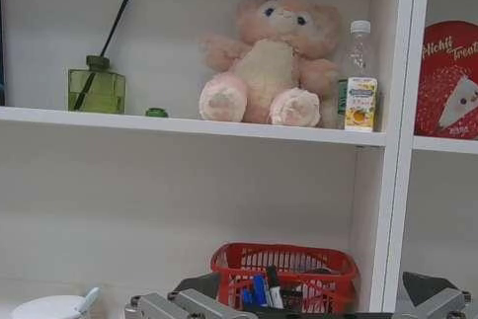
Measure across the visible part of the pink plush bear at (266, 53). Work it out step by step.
True size ≈ 20.7 cm
Edge pixels: (206, 49), (324, 57)
Size in pixels = √((324 - 206)² + (57 - 49)²) = 118 px
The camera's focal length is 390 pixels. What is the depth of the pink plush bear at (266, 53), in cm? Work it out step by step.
Depth = focal length · true size / size in pixels = 390 · 20.7 / 118 = 68.4 cm
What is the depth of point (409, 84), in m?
0.530
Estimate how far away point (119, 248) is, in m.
0.797
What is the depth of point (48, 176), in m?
0.781
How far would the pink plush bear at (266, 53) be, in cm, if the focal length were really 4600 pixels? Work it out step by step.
Depth = focal length · true size / size in pixels = 4600 · 20.7 / 118 = 806.9 cm
